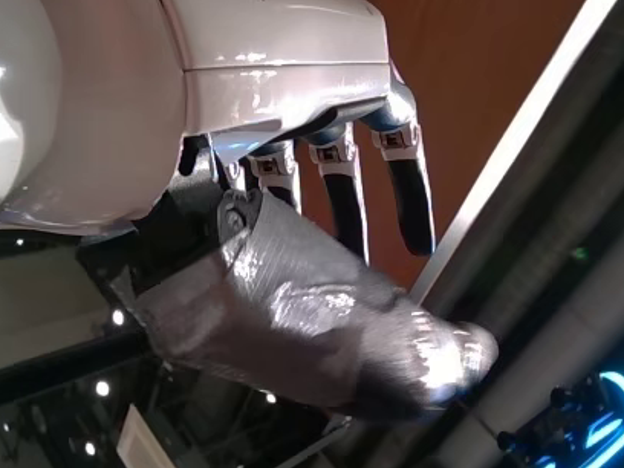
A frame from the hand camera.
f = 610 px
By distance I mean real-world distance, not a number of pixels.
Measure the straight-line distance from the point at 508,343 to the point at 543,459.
About 2.08 meters
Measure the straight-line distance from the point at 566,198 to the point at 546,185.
About 0.09 meters
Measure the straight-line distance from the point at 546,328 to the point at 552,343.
About 0.06 meters
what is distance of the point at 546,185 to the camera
About 2.21 meters
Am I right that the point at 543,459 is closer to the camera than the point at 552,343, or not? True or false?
True
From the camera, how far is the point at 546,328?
About 2.23 meters
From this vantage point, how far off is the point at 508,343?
About 2.34 meters
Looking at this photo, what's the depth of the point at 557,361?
About 2.21 meters
